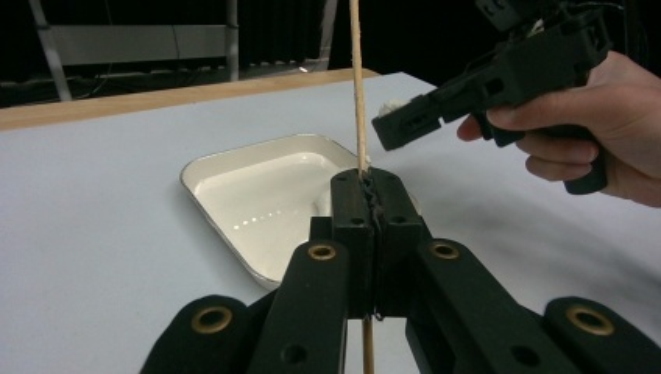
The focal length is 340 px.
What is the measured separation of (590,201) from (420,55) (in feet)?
2.872

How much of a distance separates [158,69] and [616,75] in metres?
2.217

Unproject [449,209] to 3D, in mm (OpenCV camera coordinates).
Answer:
(109, 20, 308)

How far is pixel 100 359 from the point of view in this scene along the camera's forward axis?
6.44 inches

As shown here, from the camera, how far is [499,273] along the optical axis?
25.3 centimetres

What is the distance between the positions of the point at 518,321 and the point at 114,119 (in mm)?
398

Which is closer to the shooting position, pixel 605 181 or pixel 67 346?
pixel 67 346

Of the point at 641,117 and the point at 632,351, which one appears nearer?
the point at 632,351

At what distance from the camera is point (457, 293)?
0.197ft

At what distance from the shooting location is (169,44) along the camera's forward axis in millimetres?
1532

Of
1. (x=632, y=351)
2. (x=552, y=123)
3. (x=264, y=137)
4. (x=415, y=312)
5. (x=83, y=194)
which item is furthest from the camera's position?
(x=264, y=137)

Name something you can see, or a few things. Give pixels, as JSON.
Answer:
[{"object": "thin wooden skewer", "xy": [357, 86]}]

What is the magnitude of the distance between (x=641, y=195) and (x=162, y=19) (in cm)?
197.0

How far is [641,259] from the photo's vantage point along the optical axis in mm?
291

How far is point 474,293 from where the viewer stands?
60 mm

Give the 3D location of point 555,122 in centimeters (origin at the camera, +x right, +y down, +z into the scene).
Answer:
(13.3, -3.8, 19.8)

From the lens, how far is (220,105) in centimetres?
41.0

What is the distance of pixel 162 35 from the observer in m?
1.496
